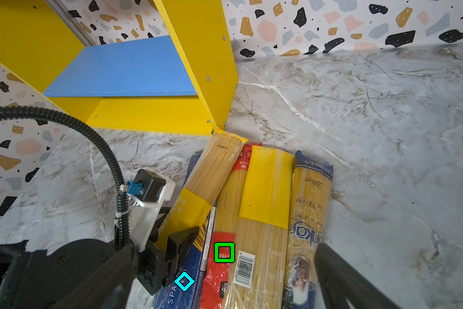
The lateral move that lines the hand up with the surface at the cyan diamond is 6 cm left.
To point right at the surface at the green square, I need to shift 0 cm left and 18 cm down.
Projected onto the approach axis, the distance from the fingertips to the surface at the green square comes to 13 cm.
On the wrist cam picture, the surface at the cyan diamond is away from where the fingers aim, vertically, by 21 cm down.
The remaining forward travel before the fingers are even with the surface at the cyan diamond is 11 cm.
